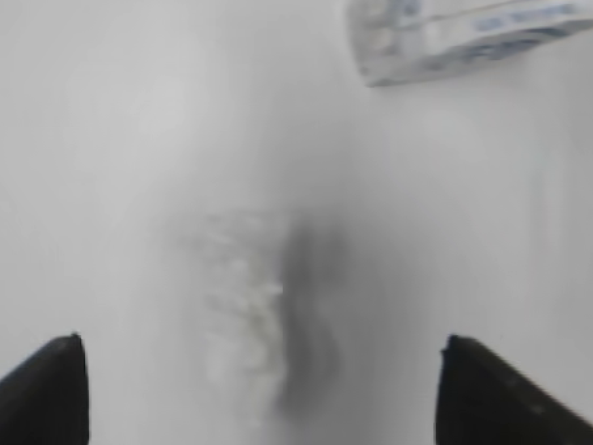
the depth at the crumpled tissue near <242, 314> in inches? Digits only.
Answer: 12.4
Range to point <478, 418> in inches? Digits only.
Answer: 4.1
depth from camera for point <411, 217>
Report lengths in inches. Digits only.
Answer: 12.6
What's the depth of point <579, 135> in this frame in inches? Digits only.
Answer: 12.9
Estimate how far the crumpled tissue near <242, 314> lies from point <563, 166> in the physical scene. Report lengths in inches. Digits only.
Answer: 6.8
